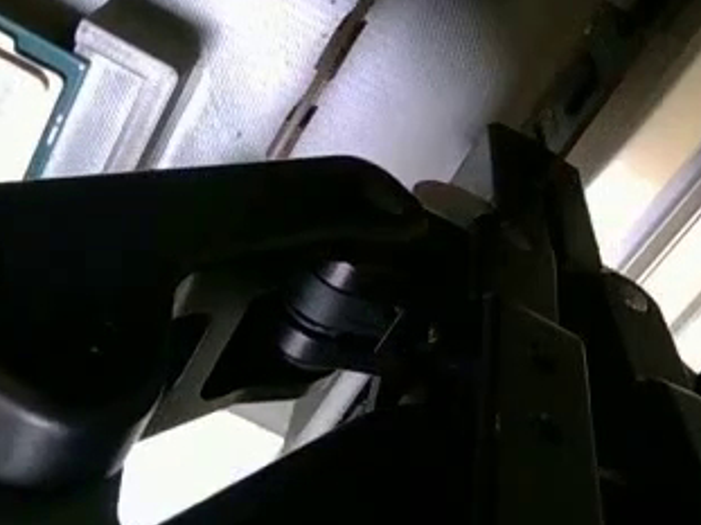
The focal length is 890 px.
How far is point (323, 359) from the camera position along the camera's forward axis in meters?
0.110

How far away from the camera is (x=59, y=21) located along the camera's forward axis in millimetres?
156

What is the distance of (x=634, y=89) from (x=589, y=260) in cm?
4.7

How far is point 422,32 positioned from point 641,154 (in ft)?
0.161

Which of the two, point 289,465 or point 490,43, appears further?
point 490,43

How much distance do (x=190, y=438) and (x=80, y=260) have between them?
0.134m

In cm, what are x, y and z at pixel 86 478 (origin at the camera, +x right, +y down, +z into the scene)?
(-2.1, 1.7, 7.6)

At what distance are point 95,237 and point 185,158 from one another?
0.079 metres

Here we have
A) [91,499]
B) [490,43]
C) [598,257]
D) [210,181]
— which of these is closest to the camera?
[91,499]

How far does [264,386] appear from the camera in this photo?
11.2cm

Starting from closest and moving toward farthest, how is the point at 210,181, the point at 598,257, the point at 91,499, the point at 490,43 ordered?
the point at 91,499 < the point at 210,181 < the point at 598,257 < the point at 490,43

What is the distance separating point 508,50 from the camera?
149mm

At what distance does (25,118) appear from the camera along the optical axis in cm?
15.6

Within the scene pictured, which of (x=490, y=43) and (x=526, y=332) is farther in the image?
(x=490, y=43)

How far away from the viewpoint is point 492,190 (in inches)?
5.15

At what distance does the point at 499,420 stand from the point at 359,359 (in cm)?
3.5

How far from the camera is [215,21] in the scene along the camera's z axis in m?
0.152

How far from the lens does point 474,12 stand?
0.479 feet

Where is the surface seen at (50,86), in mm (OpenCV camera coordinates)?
(-48, -29, 152)

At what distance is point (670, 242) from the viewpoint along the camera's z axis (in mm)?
172

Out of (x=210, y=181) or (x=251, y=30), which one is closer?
(x=210, y=181)

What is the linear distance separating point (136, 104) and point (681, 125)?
97mm

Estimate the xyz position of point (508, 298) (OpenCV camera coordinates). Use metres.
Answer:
(0.018, 0.004, 0.100)
